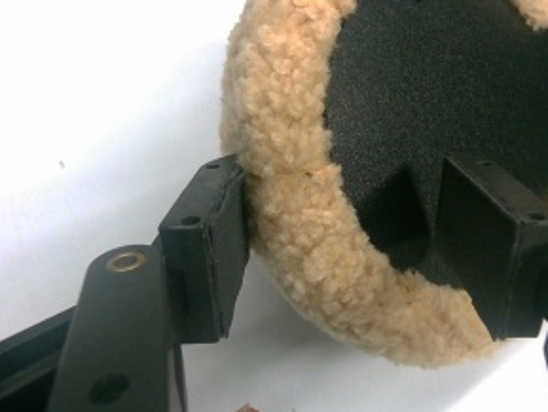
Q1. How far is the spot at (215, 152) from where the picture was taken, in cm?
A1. It's roughly 16.2 centimeters from the lens.

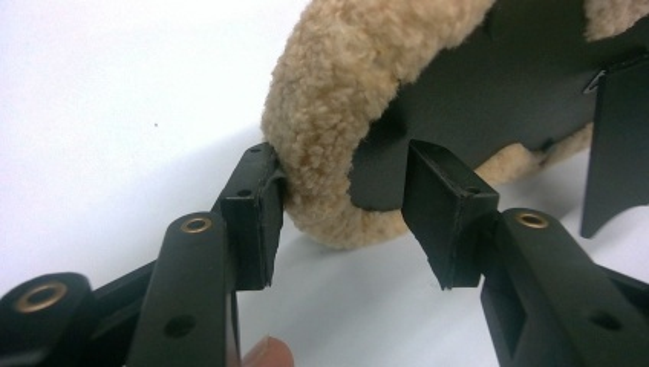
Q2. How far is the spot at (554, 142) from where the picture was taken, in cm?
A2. It's roughly 19.7 centimeters from the lens.

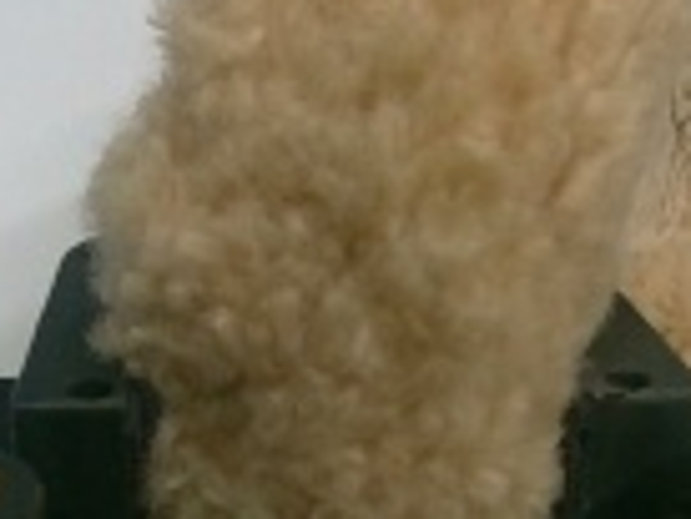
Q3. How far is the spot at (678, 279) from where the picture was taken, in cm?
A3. It's roughly 22.3 centimeters from the lens.

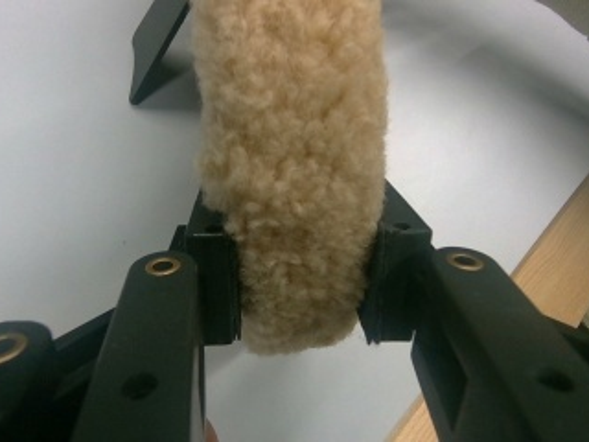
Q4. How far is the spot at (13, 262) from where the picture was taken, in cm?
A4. It's roughly 13.7 centimeters from the lens.

